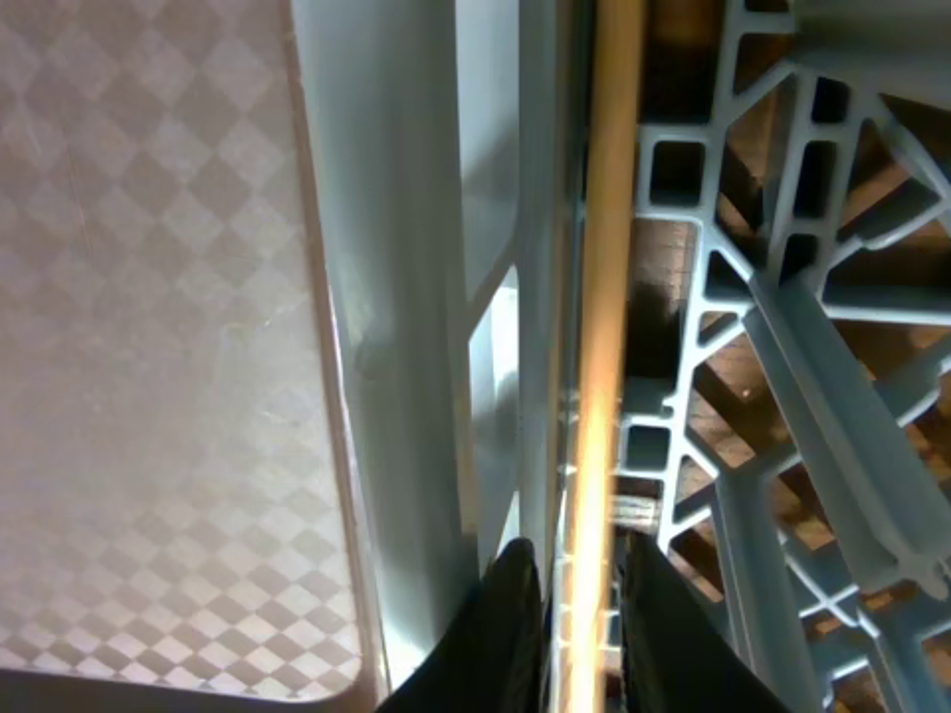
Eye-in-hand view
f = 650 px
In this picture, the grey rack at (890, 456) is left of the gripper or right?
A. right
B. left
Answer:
A
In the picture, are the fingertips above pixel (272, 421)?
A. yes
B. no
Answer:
B
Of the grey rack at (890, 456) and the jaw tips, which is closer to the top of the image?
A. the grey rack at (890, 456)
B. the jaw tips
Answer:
A
